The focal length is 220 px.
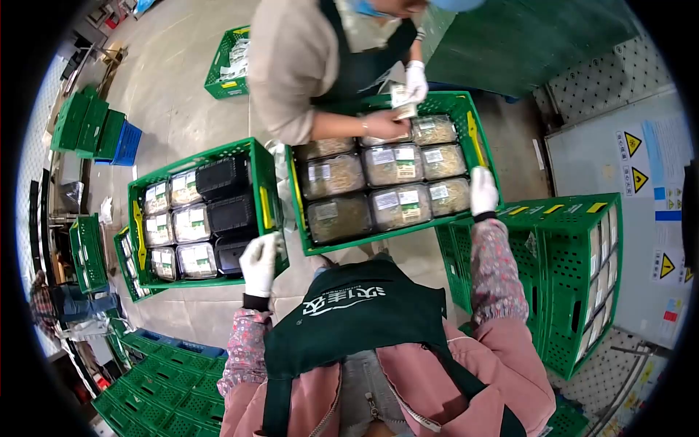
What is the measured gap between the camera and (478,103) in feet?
4.912

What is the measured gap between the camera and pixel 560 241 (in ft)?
1.523

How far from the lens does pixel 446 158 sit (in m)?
0.739

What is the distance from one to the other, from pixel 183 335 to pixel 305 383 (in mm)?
2013

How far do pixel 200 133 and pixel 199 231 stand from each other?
1.258 m

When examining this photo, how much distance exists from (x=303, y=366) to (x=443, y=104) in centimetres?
81.7

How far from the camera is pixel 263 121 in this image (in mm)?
427

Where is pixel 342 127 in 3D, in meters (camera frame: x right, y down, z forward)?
(-0.034, -0.189, 0.452)

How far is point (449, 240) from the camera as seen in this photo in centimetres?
130.3

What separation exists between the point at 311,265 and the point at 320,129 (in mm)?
1063

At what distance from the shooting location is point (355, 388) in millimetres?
191

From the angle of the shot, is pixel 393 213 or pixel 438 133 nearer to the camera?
pixel 393 213

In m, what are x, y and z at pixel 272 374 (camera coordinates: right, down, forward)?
(-0.106, 0.197, 0.212)

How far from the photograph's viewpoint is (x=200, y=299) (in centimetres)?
127.4

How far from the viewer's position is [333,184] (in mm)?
637

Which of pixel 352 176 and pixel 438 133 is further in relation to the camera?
pixel 438 133

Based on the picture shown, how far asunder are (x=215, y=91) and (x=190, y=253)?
137.1 centimetres

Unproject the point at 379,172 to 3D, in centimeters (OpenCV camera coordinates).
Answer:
(6.3, -12.7, 64.9)

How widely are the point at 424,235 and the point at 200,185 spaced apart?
1278mm

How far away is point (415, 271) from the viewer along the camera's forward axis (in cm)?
146.2
